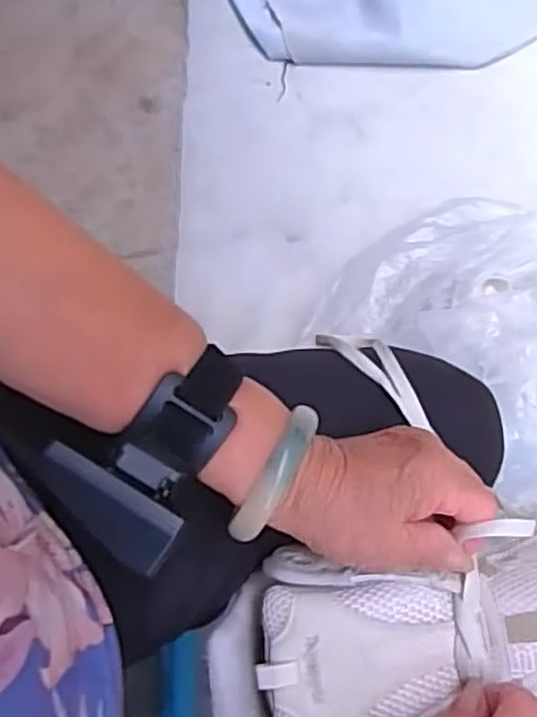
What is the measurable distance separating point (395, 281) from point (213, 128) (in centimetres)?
41.9

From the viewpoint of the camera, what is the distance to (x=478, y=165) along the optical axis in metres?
0.883

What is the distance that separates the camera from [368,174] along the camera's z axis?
90.6 cm

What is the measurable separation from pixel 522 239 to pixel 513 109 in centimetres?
30.2

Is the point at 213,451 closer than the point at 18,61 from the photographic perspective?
Yes

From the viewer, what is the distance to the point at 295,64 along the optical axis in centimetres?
99.0

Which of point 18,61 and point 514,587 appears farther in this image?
point 18,61

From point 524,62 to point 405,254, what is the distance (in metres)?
0.433

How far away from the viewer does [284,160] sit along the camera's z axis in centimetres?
94.3

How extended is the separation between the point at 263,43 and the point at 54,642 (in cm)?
89.1

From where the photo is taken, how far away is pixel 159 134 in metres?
1.008

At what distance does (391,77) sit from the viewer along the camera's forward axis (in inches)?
37.34

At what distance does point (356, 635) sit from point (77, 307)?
202 millimetres

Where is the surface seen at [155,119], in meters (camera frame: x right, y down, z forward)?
(-0.149, -0.337, 1.018)

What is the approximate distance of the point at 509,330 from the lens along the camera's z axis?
0.605 metres

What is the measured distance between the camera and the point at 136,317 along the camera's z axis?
0.307 meters

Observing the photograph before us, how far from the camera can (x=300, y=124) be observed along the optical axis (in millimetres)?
954

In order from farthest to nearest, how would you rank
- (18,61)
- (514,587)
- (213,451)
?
(18,61) → (514,587) → (213,451)

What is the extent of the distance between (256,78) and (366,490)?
0.811 m

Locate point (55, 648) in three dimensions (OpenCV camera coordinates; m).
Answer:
(-0.085, 0.120, 0.326)

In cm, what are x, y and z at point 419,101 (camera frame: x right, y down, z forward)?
(20.8, -35.1, 92.9)

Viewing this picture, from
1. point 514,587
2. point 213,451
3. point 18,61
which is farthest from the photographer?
point 18,61

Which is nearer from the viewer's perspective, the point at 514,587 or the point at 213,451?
the point at 213,451
